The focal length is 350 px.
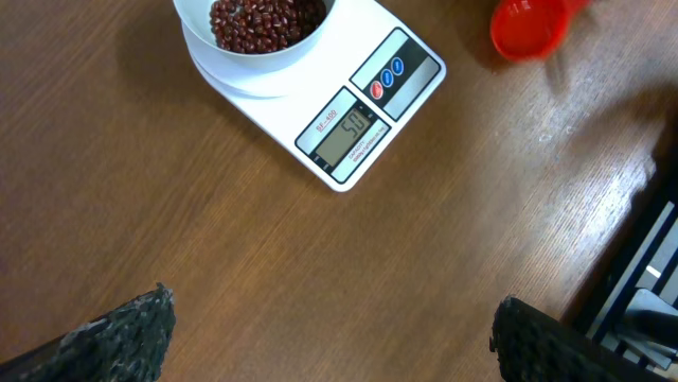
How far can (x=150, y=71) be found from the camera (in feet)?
1.047

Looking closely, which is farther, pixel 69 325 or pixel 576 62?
pixel 576 62

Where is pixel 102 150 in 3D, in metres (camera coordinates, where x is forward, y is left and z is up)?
(0.309, 0.215, 0.038)

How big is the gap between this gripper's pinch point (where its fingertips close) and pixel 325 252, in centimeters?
20.8

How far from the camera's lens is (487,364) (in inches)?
11.58

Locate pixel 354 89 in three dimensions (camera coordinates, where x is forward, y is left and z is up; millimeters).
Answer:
(299, -13, 89)

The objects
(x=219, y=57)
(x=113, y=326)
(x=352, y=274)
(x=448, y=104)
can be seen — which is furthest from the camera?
(x=448, y=104)

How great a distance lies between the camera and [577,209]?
313 mm

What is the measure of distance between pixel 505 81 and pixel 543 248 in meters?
0.160

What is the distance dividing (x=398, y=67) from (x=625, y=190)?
9.44 inches

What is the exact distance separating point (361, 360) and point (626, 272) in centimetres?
23.7

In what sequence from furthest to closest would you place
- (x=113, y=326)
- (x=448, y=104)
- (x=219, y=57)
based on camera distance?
1. (x=448, y=104)
2. (x=219, y=57)
3. (x=113, y=326)

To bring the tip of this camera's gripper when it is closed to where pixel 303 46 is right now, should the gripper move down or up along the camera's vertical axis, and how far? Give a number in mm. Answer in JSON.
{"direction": "up", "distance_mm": 138}

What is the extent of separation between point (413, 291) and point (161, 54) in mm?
318

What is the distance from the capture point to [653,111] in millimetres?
326

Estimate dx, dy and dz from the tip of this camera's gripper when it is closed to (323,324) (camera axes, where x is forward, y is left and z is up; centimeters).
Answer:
(19.9, 1.3, -7.9)

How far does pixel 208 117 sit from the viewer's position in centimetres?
31.5

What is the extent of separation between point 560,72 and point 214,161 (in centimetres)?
33.8

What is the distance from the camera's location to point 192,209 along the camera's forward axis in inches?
11.97

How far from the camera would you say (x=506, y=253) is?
1.005 feet

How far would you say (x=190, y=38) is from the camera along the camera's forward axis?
279 millimetres

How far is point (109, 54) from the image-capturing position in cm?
32.0

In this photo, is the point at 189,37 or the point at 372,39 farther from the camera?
the point at 372,39

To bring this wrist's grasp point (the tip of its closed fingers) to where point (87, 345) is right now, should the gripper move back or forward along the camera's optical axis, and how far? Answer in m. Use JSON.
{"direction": "back", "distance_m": 0.032}

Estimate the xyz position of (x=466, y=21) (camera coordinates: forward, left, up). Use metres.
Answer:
(0.332, -0.123, 0.165)

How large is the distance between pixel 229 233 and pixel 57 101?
20.3cm

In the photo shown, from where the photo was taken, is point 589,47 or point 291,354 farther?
point 589,47
